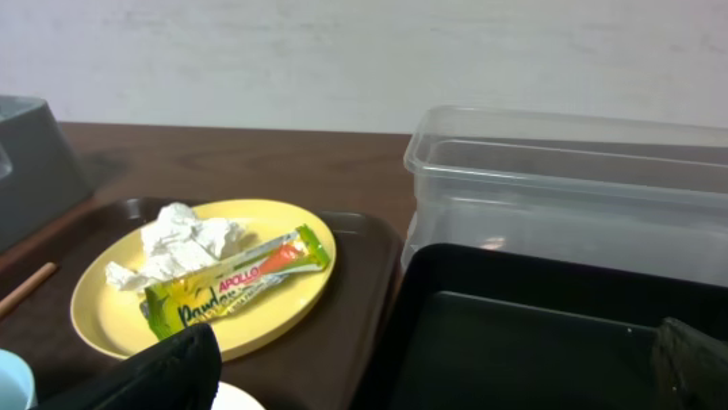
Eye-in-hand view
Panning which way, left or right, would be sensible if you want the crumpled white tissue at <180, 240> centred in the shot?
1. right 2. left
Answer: 2. left
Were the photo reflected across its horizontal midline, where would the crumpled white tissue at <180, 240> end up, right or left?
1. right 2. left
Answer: 2. left
